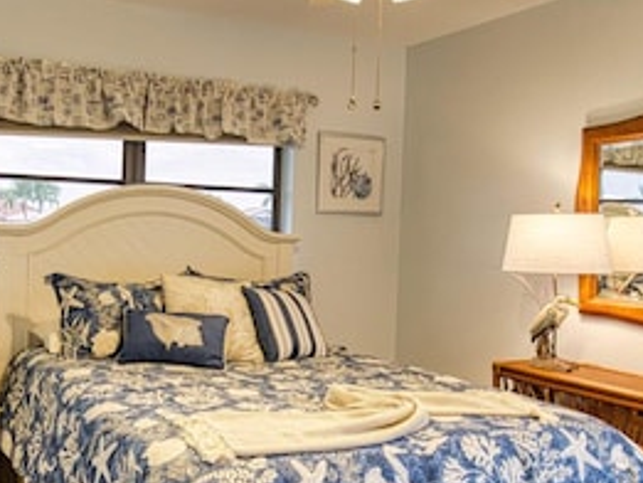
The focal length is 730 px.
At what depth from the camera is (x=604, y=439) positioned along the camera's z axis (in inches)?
94.7

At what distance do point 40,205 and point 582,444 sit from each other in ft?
8.63

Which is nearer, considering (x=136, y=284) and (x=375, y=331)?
(x=136, y=284)

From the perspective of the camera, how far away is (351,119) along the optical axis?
15.2ft

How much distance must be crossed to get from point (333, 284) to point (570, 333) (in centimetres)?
131

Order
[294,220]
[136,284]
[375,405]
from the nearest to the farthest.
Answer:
[375,405], [136,284], [294,220]

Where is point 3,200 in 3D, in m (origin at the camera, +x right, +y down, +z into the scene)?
(-1.63, -0.21, 3.49)

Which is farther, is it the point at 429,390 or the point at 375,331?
the point at 375,331

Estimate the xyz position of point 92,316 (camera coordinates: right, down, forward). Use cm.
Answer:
(-101, 33, 307)

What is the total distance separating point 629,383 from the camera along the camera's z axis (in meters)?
3.38

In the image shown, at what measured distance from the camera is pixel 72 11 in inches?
141

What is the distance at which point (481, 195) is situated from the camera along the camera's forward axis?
4376 millimetres

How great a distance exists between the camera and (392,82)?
4846 millimetres

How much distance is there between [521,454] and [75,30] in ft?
9.24

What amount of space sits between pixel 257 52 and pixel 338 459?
2.86 meters

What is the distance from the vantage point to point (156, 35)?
3840mm

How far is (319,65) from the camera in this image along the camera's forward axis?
14.6 feet

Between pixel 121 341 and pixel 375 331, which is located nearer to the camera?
pixel 121 341

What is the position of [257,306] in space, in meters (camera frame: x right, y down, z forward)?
(-0.31, 0.30, 3.39)

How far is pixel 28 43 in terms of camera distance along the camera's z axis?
344cm

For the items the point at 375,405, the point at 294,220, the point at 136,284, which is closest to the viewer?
the point at 375,405

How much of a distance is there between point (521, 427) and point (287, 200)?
7.76 feet

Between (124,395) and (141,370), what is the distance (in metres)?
0.45
